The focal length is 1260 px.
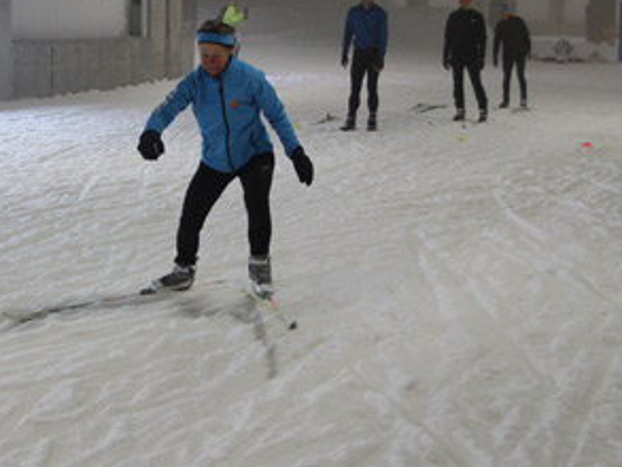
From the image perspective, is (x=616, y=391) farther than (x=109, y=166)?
No

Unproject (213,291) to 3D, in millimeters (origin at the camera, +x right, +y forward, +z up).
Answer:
(-582, 7483, -346)

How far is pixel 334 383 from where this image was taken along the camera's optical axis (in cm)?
585

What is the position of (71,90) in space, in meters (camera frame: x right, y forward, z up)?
(-4.15, 21.51, 2.47)

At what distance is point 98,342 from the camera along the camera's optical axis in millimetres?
6366

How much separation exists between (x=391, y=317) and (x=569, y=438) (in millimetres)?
1955

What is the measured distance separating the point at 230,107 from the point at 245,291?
1.14m

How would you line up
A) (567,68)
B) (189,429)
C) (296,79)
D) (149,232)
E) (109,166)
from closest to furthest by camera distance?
(189,429), (149,232), (109,166), (296,79), (567,68)

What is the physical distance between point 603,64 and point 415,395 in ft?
101

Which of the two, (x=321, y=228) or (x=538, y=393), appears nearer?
(x=538, y=393)

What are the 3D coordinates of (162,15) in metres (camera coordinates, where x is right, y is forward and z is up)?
(-2.93, 24.58, 4.29)

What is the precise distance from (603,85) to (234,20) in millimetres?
7817

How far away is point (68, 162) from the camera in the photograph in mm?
12969

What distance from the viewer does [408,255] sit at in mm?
8670

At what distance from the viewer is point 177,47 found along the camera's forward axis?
25331 millimetres

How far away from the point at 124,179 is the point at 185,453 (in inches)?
287

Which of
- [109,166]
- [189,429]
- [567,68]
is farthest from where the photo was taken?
[567,68]

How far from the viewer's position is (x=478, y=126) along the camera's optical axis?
55.9 feet

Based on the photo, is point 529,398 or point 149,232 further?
point 149,232

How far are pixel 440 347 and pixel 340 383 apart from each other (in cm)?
87

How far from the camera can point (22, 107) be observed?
19.1m

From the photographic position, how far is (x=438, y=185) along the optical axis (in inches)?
463

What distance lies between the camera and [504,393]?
582 centimetres
